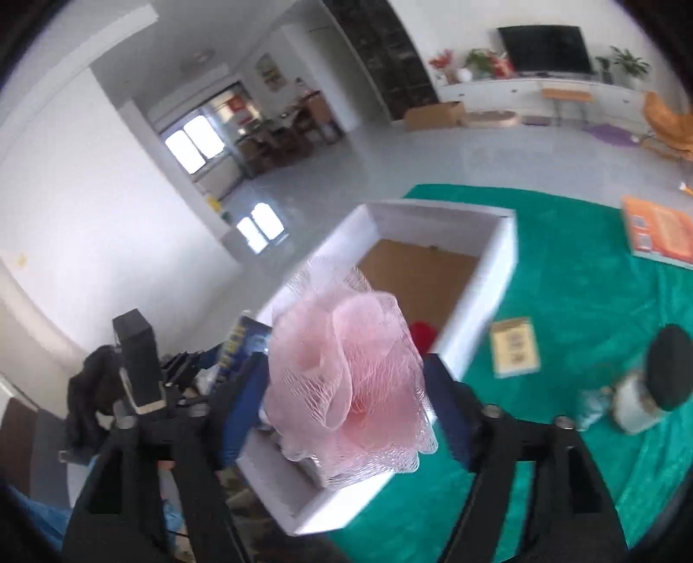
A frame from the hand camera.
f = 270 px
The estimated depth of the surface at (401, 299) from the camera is 18.1 inches.
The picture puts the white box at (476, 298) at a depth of 11.1 inches.
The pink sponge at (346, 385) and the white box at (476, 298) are 9.1 inches apart.
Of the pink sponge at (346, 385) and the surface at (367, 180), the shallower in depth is the pink sponge at (346, 385).
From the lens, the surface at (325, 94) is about 129.9 inches away.
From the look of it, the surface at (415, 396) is 4.5 inches from the camera.
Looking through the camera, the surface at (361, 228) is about 21.6 inches away.
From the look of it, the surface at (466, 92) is 78.8 inches from the camera.
